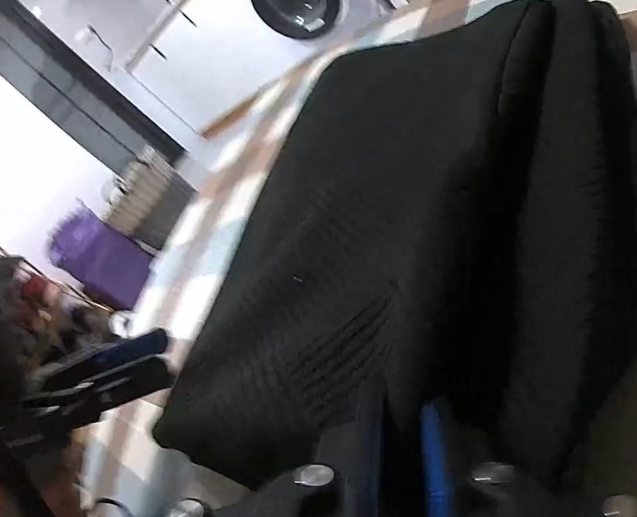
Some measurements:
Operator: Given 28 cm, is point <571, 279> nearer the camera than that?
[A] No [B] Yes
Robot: [B] Yes
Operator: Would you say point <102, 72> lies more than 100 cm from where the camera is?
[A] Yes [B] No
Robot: [A] Yes
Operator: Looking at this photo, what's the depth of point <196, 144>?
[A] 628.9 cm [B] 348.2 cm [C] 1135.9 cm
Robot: [B] 348.2 cm
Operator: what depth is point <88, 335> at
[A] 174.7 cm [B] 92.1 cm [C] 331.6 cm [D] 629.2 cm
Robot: [A] 174.7 cm
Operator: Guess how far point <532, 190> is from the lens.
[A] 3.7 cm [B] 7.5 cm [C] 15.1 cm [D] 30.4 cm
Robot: [C] 15.1 cm
